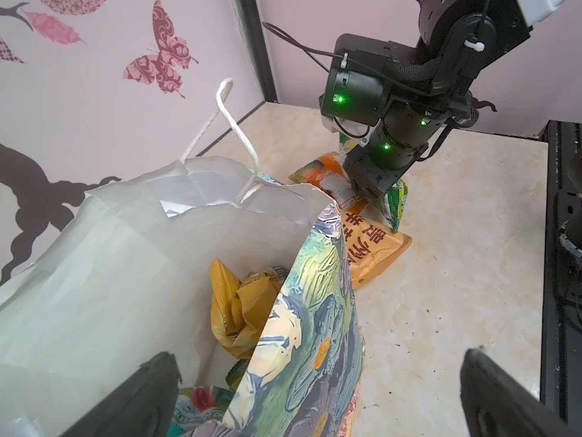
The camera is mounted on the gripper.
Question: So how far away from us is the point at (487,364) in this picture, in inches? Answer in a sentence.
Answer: The camera is separated from the point at (487,364) by 3 inches.

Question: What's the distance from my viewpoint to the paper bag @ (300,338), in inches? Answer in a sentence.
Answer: In camera coordinates, the paper bag @ (300,338) has a depth of 6 inches.

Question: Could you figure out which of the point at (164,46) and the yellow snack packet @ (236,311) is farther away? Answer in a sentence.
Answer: Comparing the point at (164,46) with the yellow snack packet @ (236,311), the object at greater depth is the point at (164,46).

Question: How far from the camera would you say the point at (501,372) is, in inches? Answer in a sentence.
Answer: The depth of the point at (501,372) is 3 inches.

